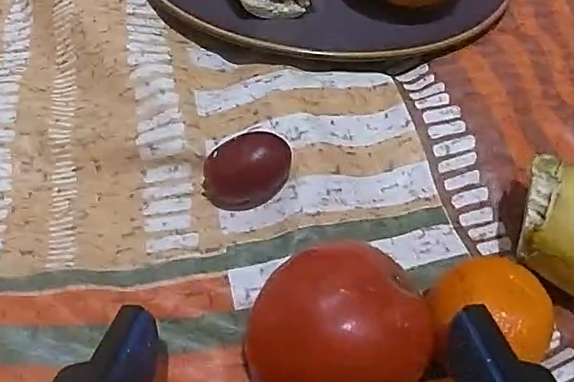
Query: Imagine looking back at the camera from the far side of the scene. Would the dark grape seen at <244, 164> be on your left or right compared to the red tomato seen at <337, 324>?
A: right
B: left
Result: A
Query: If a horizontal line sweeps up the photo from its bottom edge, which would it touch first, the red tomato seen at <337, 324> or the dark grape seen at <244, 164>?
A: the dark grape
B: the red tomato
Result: B
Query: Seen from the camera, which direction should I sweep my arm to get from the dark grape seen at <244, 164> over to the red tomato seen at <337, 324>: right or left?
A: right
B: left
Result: A
